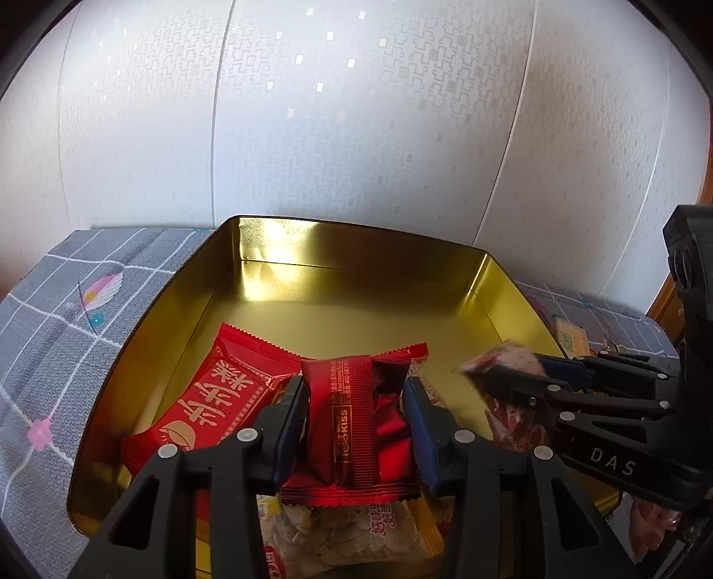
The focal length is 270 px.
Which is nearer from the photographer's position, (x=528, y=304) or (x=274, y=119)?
(x=528, y=304)

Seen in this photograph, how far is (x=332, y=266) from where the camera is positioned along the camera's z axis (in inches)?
11.04

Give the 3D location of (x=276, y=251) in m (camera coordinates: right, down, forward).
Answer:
(-0.079, -0.061, 0.265)

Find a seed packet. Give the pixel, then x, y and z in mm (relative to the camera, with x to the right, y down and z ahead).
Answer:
(348, 535), at (-2, 90, 84)

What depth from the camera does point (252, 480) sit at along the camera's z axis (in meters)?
0.06

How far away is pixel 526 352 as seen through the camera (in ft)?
0.47

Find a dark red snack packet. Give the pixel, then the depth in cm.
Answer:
[356,427], 10.0 cm

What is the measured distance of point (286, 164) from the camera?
0.31 metres

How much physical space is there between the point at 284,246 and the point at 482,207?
27.9 cm

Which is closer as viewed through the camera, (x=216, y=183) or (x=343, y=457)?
(x=343, y=457)

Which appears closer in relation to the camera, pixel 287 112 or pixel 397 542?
pixel 397 542

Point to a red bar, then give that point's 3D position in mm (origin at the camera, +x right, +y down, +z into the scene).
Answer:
(213,400), at (-73, 46, 124)

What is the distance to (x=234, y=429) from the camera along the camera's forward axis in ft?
0.38

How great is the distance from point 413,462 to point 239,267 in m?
0.24

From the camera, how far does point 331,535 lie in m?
0.08

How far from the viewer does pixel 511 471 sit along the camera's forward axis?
0.06 m

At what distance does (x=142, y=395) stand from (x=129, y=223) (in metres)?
0.39

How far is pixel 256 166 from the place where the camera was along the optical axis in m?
0.31

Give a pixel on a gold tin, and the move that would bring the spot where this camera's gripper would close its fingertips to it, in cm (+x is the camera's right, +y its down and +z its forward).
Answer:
[356,254], offset (0.3, -9.3, 14.2)

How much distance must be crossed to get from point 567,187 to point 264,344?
0.47 metres

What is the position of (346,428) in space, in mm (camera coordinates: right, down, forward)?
(-3, 45, 100)
